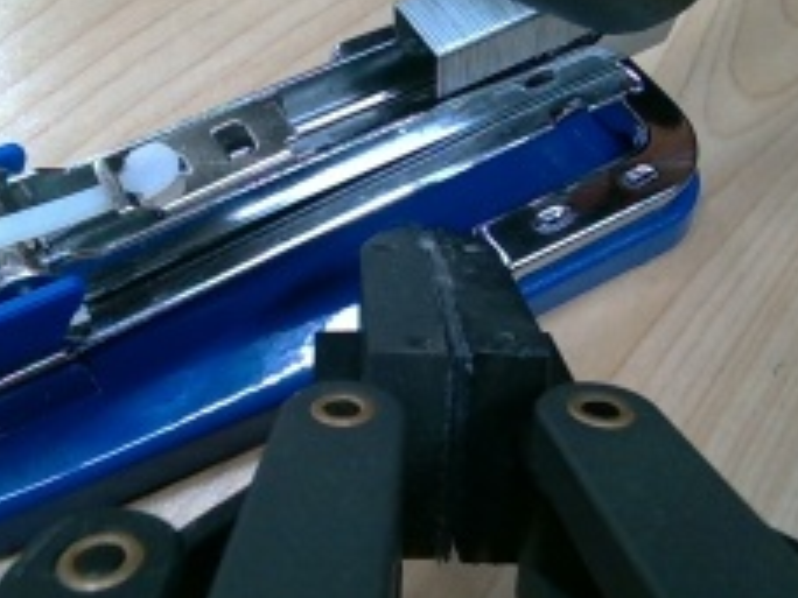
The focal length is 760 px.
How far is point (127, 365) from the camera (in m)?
0.102
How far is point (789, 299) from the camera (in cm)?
12.7
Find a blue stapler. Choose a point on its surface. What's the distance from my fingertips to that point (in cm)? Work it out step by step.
Where the fingertips would meet: pixel (415, 323), depth ≈ 11.2 cm
Blue stapler: pixel (50, 319), depth ≈ 9.0 cm
Forward = object depth − fingertip depth = 9.0 − 11.2 = -2.2 cm
Right of the fingertips ≈ -4.6 cm
Down from the fingertips ≈ -0.2 cm
Distance = √(forward² + right² + down²) = √((-2.2)² + (-4.6)² + (-0.2)²) = 5.1 cm
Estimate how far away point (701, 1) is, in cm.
17.0
